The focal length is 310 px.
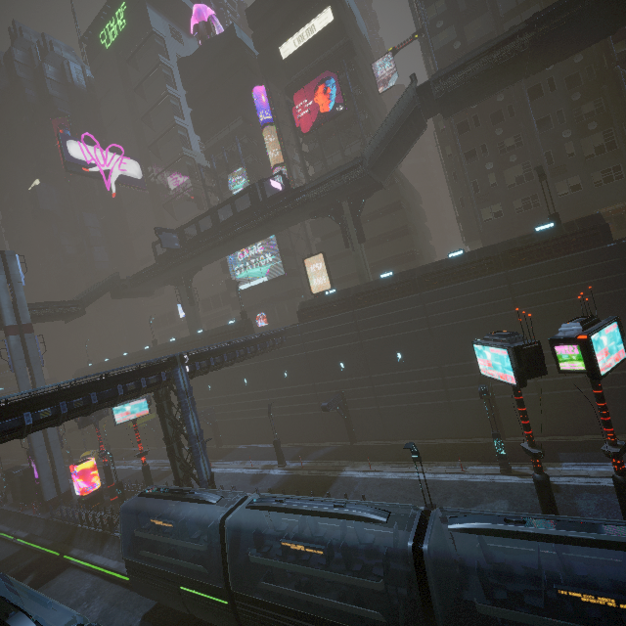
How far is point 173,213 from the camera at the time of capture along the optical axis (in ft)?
200

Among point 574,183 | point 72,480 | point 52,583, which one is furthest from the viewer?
point 72,480

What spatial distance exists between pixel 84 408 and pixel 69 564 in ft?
54.5

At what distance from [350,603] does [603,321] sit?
13837mm

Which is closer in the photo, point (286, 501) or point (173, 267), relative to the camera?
point (286, 501)

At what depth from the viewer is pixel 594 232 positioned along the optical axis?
1991cm

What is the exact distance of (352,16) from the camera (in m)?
43.4

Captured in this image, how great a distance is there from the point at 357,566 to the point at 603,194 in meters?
35.1

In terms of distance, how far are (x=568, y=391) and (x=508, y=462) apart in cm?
686

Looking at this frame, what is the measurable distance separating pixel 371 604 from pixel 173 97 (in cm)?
7588

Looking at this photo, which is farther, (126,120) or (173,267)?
(126,120)

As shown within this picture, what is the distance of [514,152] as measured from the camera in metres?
30.3

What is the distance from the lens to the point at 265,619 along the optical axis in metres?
12.0

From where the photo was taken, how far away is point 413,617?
34.9 feet

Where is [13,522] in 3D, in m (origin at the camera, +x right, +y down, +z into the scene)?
(-31.52, 22.06, 32.91)

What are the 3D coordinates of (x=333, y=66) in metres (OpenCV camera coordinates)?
(2.42, -29.76, 37.72)

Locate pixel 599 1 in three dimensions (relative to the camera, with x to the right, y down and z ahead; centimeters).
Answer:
(1745, -1900, 1909)

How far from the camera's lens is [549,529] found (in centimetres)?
817

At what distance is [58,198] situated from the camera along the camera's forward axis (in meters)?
77.3

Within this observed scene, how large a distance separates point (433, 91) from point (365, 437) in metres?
28.9

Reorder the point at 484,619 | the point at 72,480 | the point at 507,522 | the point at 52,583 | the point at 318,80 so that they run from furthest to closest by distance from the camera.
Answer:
the point at 72,480
the point at 318,80
the point at 52,583
the point at 484,619
the point at 507,522

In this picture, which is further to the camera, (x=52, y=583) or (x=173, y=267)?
(x=173, y=267)

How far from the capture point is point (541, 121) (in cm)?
2805
